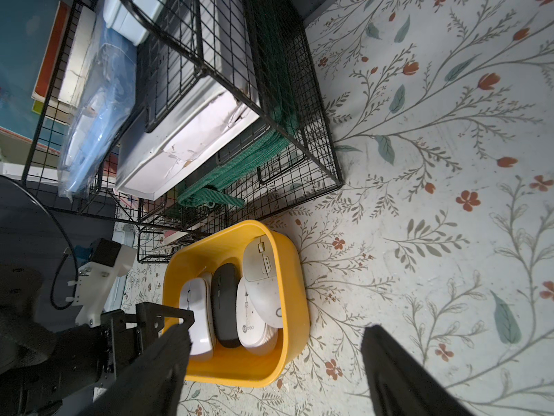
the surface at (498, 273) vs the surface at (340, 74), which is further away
The surface at (340, 74)

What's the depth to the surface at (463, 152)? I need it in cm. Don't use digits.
Twenty-two centimetres

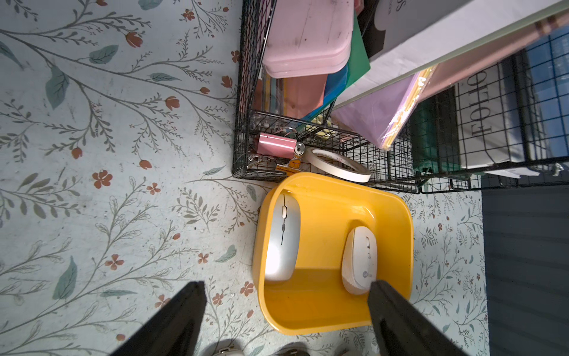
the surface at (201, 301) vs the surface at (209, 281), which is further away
The surface at (209, 281)

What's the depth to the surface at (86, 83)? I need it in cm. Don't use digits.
Twenty-one centimetres

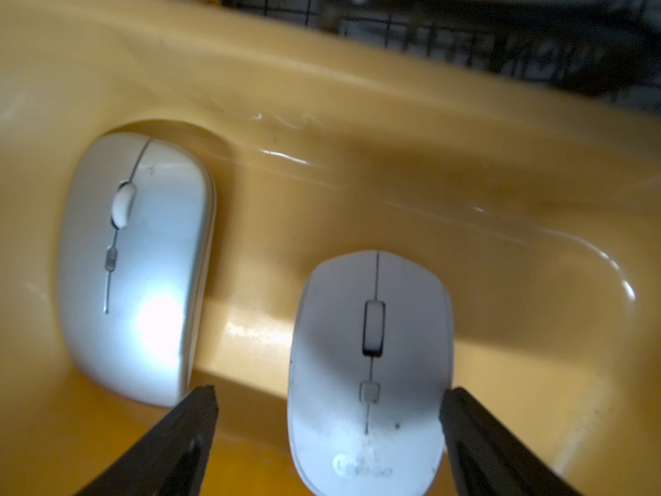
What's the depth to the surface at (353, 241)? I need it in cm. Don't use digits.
Eleven centimetres

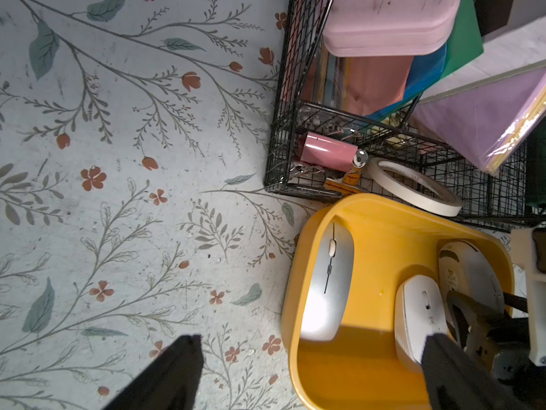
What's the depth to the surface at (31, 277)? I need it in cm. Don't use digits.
Twenty-two centimetres

